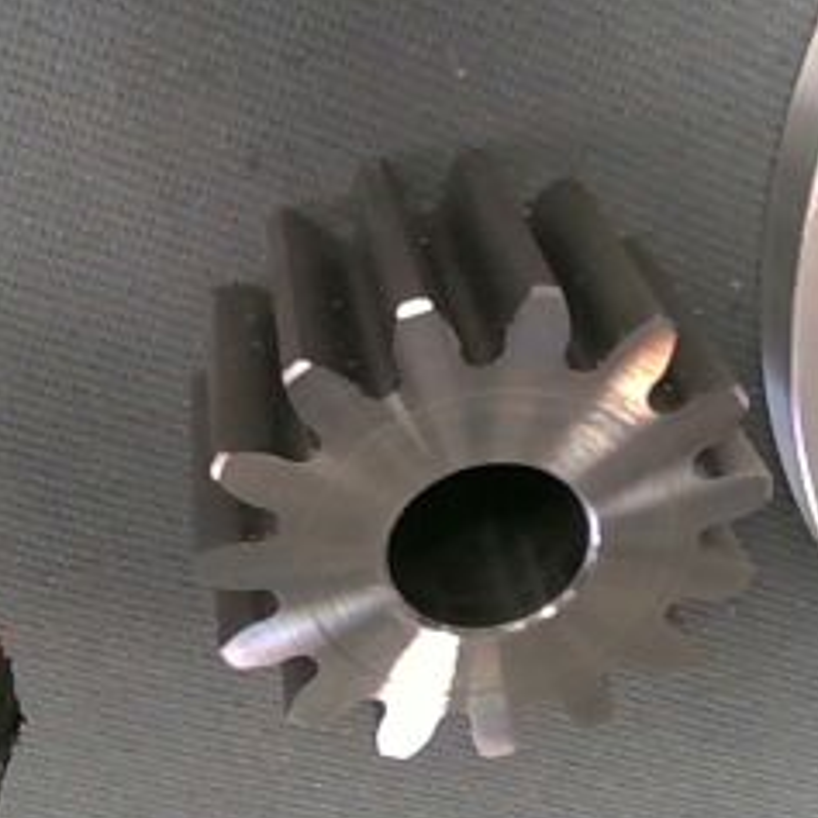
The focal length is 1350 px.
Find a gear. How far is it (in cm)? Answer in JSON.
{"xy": [478, 457], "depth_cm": 9.4}
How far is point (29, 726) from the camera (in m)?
0.13
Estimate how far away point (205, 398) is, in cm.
10.3
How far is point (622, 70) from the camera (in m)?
0.11
